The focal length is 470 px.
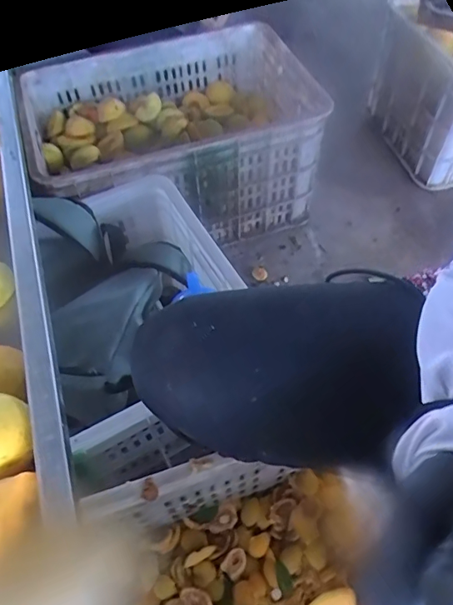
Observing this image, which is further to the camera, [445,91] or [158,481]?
[445,91]

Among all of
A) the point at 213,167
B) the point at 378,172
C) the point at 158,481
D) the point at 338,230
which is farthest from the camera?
the point at 378,172

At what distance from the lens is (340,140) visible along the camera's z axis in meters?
1.309

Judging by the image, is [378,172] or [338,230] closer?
[338,230]

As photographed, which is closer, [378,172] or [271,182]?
[271,182]

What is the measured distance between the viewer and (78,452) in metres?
0.527

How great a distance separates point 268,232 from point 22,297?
27.65 inches

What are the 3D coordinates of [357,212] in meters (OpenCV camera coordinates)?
(0.301, -0.208, 1.085)

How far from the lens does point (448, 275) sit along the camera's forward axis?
376 mm

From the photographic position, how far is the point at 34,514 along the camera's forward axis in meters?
0.319

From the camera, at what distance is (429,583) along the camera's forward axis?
0.228m

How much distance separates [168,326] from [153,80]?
0.827 metres

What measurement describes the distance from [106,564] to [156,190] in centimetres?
54.1

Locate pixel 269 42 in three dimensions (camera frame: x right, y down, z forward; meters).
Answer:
(0.092, -0.558, 1.015)

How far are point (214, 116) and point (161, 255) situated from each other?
0.402 metres

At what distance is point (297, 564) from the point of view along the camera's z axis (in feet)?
1.950

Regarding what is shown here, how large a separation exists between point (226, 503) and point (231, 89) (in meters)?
0.843

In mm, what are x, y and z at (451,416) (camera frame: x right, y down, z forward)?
(138, 70, 289)

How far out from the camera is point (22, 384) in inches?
15.53

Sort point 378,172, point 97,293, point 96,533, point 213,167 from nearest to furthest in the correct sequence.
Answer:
point 96,533 → point 97,293 → point 213,167 → point 378,172

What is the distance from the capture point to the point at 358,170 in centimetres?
118.7

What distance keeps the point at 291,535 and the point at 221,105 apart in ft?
2.741

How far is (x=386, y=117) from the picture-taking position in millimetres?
1168
